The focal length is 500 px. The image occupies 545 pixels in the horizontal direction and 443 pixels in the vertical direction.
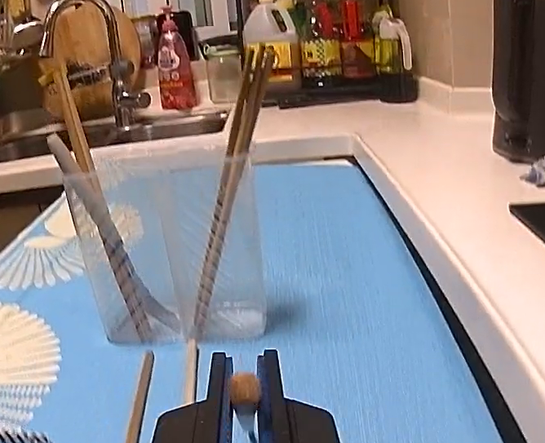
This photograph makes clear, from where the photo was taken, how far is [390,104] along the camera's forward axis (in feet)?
3.707

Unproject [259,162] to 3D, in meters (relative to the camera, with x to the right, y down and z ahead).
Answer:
(-0.023, -0.101, 0.857)

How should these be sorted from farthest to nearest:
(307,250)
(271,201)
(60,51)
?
(60,51)
(271,201)
(307,250)

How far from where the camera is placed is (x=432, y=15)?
956 millimetres

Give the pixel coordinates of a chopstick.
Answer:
[243, 388]

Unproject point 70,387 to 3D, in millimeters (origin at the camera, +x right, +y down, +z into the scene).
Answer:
(-157, 129, 354)

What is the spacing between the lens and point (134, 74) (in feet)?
4.160

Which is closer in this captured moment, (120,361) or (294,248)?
(120,361)

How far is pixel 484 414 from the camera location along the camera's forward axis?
0.296 meters

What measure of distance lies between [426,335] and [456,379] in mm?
58

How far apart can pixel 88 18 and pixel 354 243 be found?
1029 millimetres

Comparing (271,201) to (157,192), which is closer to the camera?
(157,192)

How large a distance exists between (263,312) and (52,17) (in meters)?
0.969

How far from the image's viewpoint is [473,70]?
35.72 inches

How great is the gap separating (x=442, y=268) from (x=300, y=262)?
0.531 feet

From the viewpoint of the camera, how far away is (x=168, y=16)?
1.242 meters

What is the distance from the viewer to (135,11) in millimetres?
1392

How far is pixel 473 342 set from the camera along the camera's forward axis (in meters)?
0.338
